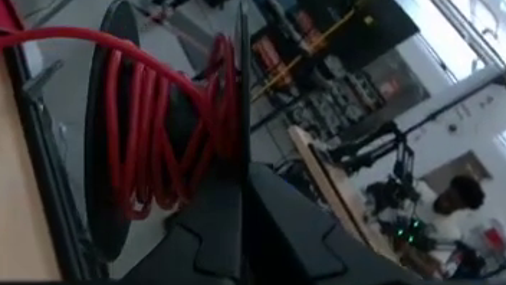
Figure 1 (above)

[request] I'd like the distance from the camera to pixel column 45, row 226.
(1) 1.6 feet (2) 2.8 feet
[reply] (1)
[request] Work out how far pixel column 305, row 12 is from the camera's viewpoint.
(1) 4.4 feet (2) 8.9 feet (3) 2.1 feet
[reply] (2)
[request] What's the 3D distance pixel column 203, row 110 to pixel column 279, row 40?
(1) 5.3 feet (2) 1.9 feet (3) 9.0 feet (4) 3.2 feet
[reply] (3)
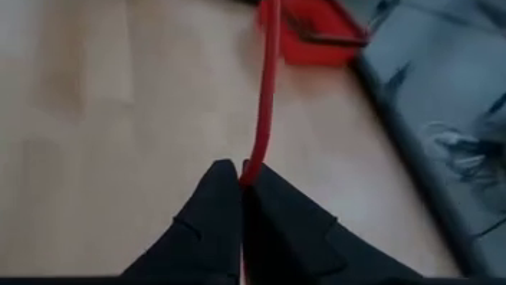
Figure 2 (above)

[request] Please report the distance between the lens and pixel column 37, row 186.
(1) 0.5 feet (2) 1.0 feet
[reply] (2)
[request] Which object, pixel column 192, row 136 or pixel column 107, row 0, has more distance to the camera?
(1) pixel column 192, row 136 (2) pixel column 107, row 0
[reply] (2)
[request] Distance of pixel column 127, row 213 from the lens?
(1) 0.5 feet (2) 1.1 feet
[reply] (2)
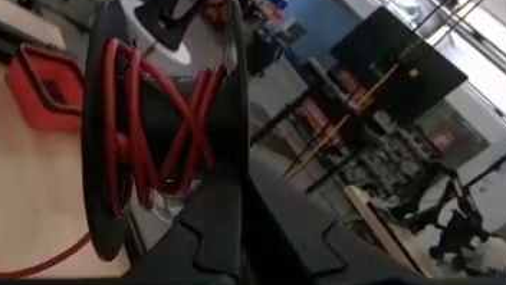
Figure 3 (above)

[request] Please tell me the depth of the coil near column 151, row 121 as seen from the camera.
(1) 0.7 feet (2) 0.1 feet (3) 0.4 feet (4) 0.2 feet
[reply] (3)
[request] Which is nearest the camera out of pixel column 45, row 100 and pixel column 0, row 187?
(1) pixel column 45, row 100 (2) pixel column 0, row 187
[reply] (2)
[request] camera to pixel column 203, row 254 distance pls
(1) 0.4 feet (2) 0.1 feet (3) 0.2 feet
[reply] (3)
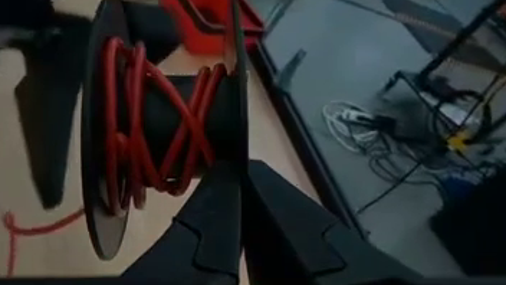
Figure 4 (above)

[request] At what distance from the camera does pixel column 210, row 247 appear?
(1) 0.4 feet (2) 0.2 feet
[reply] (2)
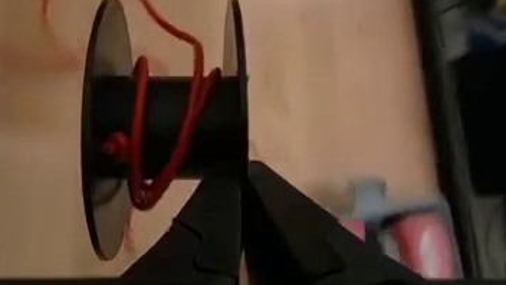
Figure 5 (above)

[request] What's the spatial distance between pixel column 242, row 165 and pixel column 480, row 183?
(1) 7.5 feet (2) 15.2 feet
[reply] (1)
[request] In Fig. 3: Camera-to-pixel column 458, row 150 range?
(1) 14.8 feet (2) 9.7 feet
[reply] (1)
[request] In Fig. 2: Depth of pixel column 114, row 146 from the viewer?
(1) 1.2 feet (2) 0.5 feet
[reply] (1)
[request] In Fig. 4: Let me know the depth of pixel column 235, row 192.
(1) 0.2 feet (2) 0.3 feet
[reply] (2)
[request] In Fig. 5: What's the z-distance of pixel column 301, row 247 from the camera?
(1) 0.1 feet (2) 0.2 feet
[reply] (2)
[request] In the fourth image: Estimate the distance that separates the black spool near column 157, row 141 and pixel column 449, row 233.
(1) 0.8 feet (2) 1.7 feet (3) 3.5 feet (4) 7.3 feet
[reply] (4)
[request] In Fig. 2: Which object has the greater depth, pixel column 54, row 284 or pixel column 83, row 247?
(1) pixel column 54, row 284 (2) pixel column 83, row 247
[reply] (2)
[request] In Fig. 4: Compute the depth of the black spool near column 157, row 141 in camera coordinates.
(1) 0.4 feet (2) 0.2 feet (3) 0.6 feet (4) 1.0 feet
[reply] (1)
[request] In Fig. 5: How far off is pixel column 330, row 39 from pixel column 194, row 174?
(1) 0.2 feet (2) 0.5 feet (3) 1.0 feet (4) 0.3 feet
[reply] (3)
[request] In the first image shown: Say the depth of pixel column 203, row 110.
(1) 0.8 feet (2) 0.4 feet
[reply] (2)
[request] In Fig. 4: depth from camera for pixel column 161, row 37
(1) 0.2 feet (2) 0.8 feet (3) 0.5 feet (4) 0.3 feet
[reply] (2)
